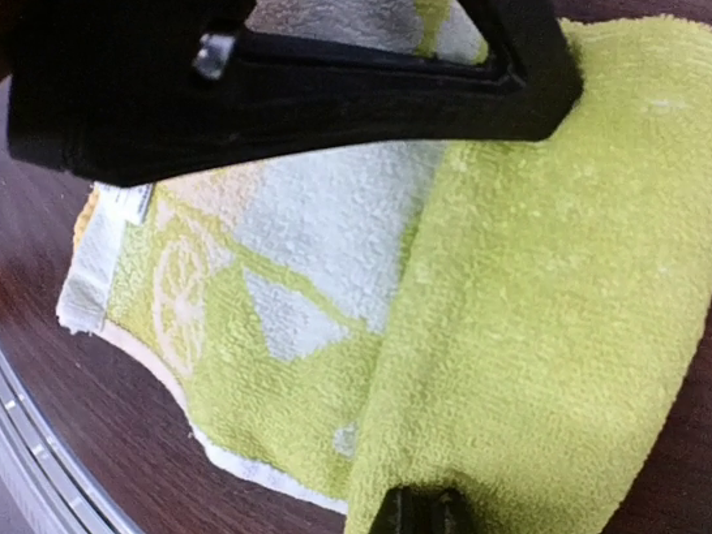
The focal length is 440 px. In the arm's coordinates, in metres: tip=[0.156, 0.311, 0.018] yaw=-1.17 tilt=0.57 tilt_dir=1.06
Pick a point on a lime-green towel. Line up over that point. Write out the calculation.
Lime-green towel: at (365, 319)
Where the gripper would land: (421, 507)
Offset right in the picture ≈ -0.010 m
Offset up in the picture ≈ 0.044 m
Picture right, in the arm's axes = (cos(yaw), sin(yaw)) = (cos(-1.17), sin(-1.17)) = (0.390, -0.921)
Picture up, in the arm's axes = (-sin(yaw), cos(yaw)) = (0.921, 0.390)
Move = offset right × picture right + offset up × picture up = -0.010 × (0.390, -0.921) + 0.044 × (0.921, 0.390) = (0.037, 0.026) m
New position = tip + move = (0.156, 0.311) + (0.037, 0.026) = (0.193, 0.337) m
Length of the move = √(0.037² + 0.026²) = 0.045 m
Lined up before the move (within 0.02 m)? 0.045 ≥ 0.02, so no
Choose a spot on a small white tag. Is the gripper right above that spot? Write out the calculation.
Small white tag: at (128, 202)
Where the gripper would land: (421, 507)
Offset right in the picture ≈ -0.093 m
Offset up in the picture ≈ 0.078 m
Picture right, in the arm's axes = (cos(yaw), sin(yaw)) = (cos(-1.17), sin(-1.17)) = (0.390, -0.921)
Picture up, in the arm's axes = (-sin(yaw), cos(yaw)) = (0.921, 0.390)
Move = offset right × picture right + offset up × picture up = -0.093 × (0.390, -0.921) + 0.078 × (0.921, 0.390) = (0.036, 0.116) m
New position = tip + move = (0.156, 0.311) + (0.036, 0.116) = (0.192, 0.427) m
Length of the move = √(0.036² + 0.116²) = 0.121 m
Lined up (within 0.02 m)? 0.121 ≥ 0.02, so no
